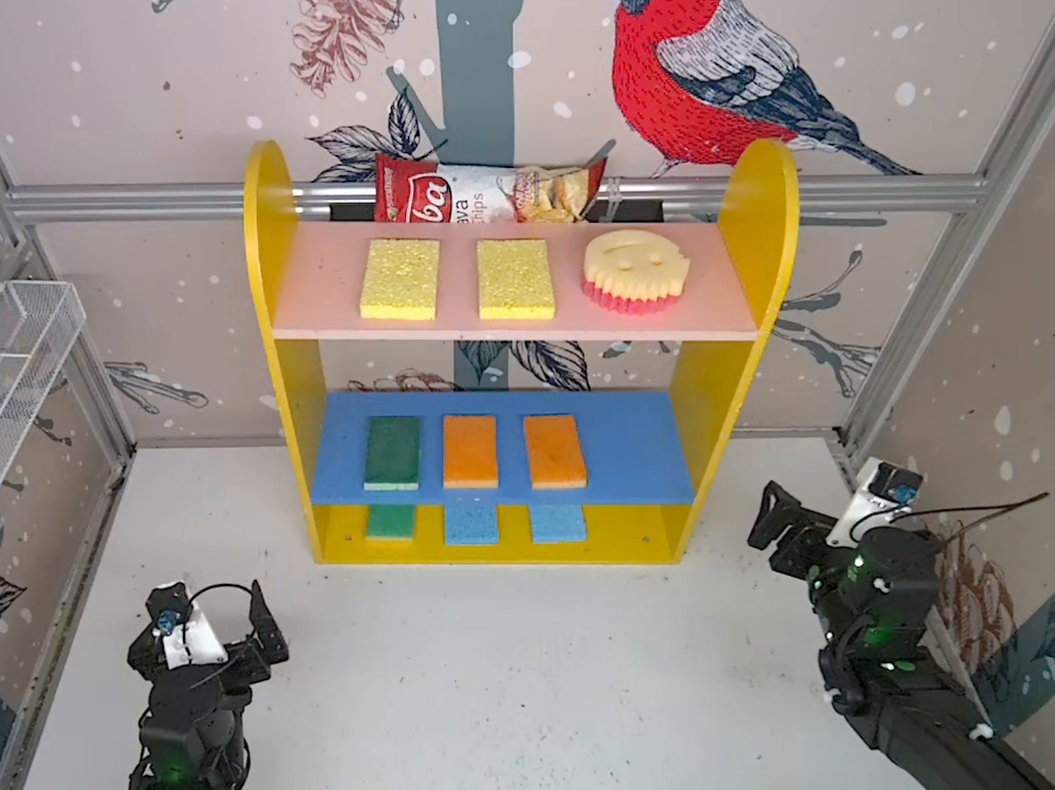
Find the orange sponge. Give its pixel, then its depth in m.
(556, 456), 0.998 m
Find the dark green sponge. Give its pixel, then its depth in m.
(391, 443), 1.005 m
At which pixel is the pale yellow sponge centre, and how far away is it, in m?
(470, 440), 1.015 m
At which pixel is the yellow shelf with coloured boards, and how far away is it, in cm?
(457, 427), 102.5 cm
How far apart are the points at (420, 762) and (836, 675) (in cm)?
46.9
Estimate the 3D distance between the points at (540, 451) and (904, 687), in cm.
50.4
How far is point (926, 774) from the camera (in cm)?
56.2
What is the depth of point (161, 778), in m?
0.635
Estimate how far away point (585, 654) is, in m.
0.984
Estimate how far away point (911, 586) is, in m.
0.608
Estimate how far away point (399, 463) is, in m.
0.989
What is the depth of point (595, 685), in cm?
95.5
